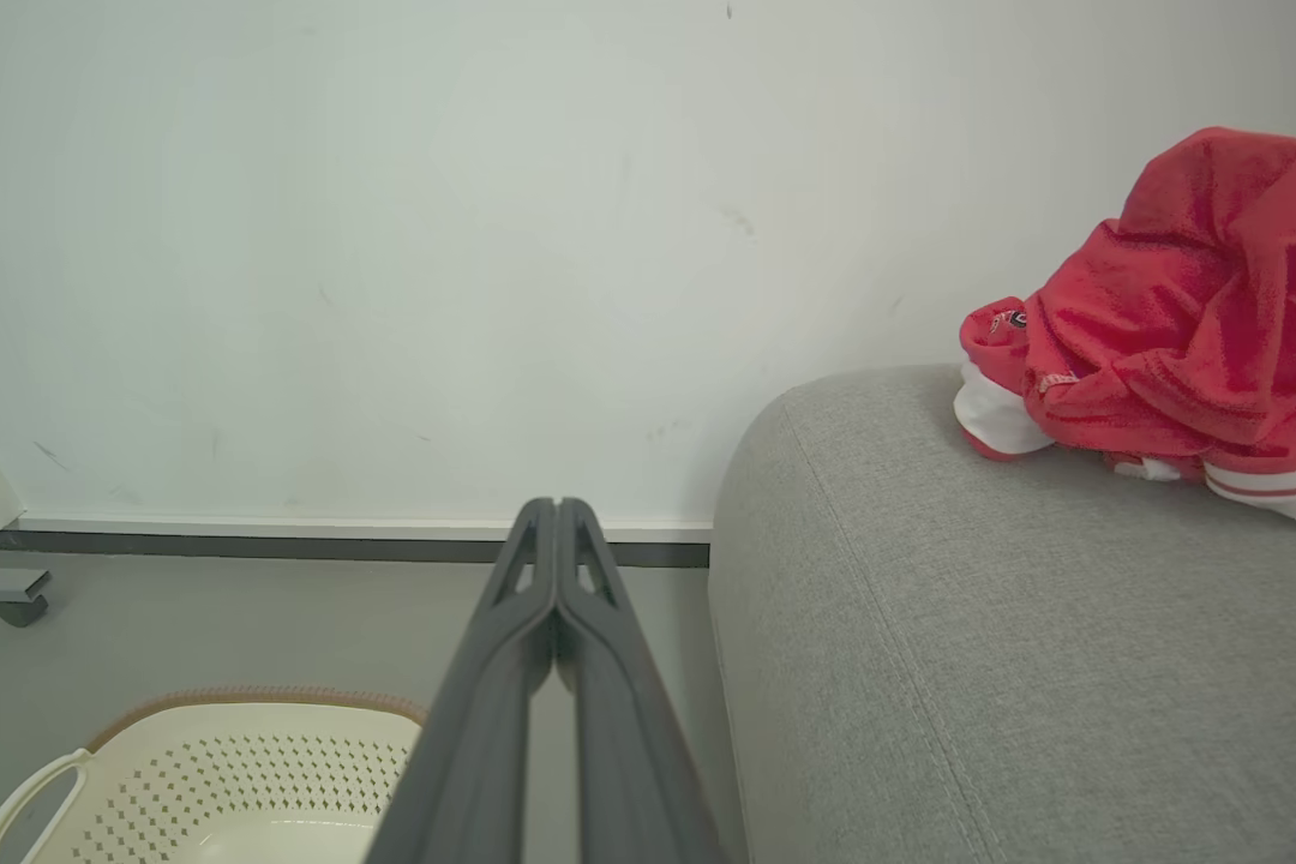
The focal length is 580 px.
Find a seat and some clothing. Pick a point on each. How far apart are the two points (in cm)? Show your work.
Seat: pixel (997, 623), depth ≈ 24.1 cm
Clothing: pixel (1177, 312), depth ≈ 24.6 cm
Offset in the image plane ≈ 16.5 cm
Depth offset = 24.6 − 24.1 = 0.5 cm
Straight-line distance = √(offset in the image plane² + depth offset²) = √(16.5² + 0.5²) = 16.5 cm
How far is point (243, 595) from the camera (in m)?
0.784
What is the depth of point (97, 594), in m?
0.800
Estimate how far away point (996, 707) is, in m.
0.217
